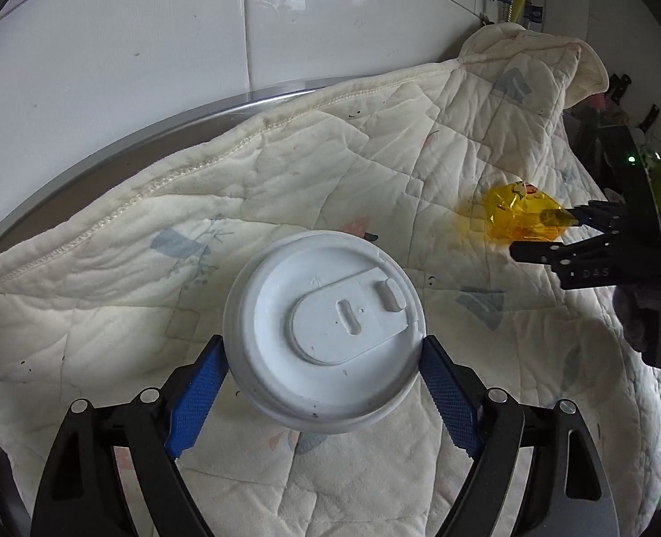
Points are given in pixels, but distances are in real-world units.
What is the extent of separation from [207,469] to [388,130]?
0.248 meters

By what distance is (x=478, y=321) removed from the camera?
0.169m

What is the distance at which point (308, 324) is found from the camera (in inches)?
3.99

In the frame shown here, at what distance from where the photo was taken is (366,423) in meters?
0.097

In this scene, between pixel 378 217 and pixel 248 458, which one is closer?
pixel 248 458

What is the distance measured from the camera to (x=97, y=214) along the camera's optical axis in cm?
7.6

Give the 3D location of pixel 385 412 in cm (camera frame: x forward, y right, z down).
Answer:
(9.9, 2.2, 5.8)

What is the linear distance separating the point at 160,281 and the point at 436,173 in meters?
0.226

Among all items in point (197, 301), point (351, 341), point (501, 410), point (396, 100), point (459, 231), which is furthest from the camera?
point (459, 231)

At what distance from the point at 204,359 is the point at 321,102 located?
0.139 meters

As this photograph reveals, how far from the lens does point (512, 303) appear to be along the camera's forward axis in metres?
0.179

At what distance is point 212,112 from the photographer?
0.119 m

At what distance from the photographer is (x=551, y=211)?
190mm

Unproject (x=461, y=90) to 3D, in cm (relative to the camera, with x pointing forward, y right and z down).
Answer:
(21.6, 13.4, -18.1)

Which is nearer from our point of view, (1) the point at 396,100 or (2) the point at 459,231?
(1) the point at 396,100

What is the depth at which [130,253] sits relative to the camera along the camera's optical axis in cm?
9.9

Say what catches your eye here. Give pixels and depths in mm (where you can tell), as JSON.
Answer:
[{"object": "white tiled wall", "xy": [121, 43]}, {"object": "white plastic cup lid", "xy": [327, 325], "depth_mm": 103}, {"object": "steel-edged counter", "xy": [138, 143], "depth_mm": 99}, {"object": "wrapper", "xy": [510, 217], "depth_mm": 210}, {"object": "quilt", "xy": [367, 164], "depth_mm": 192}]

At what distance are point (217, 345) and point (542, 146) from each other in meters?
0.333
